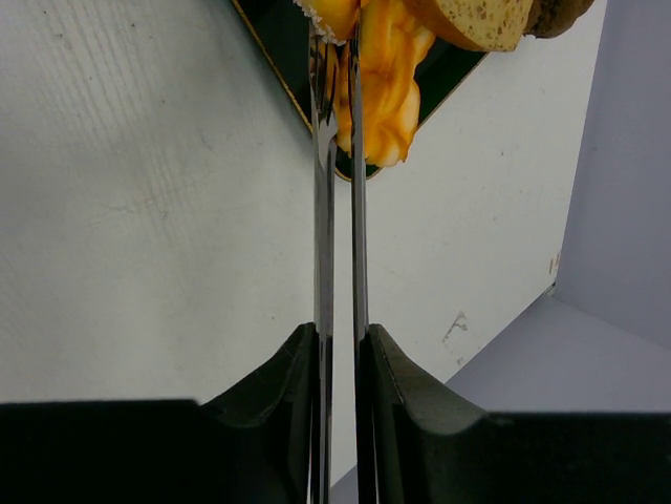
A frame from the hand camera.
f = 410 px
Is the closest approach of the TCP's axis to the green tray at column 278, row 25 within 30 mm?

No

if the hand moves 80 mm straight ahead, does it still fall short of the green tray at column 278, row 25

Yes

